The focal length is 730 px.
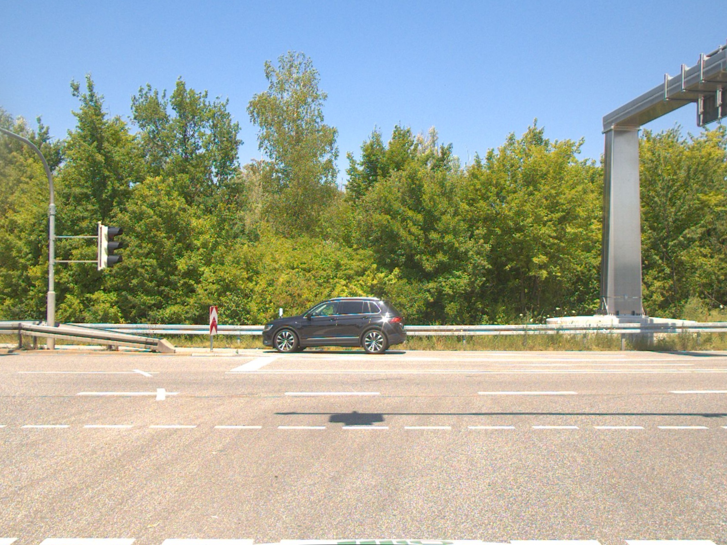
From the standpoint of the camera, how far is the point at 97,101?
99.2ft

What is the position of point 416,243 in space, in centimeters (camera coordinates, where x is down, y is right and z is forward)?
(-101, 190, 2638)

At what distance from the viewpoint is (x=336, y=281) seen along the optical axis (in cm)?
2705

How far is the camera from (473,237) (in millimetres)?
30759

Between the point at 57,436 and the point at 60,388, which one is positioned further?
the point at 60,388

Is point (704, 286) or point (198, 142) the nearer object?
point (704, 286)

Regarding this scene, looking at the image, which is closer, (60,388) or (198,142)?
(60,388)

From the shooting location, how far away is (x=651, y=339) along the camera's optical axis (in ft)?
82.9

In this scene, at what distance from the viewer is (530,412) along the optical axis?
355 inches

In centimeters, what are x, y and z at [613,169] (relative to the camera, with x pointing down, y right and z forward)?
(-358, 910, 2673)

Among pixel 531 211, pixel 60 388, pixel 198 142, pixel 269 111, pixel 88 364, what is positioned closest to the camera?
pixel 60 388

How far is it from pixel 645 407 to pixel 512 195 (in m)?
16.9

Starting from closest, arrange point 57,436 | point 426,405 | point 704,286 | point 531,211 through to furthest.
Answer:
point 57,436, point 426,405, point 531,211, point 704,286

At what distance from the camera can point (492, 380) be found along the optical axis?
13.0 m

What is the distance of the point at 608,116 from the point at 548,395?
19.0 metres

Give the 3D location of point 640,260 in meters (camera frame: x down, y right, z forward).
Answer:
(-0.52, 12.12, 32.23)

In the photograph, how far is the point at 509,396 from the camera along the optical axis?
34.8 feet

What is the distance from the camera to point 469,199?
28.2 m

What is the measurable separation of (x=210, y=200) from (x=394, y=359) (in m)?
17.5

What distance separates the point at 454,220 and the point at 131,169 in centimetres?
1437

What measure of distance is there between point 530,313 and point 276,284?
33.0ft

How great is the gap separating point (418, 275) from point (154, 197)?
1098 centimetres

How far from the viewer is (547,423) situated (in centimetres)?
827
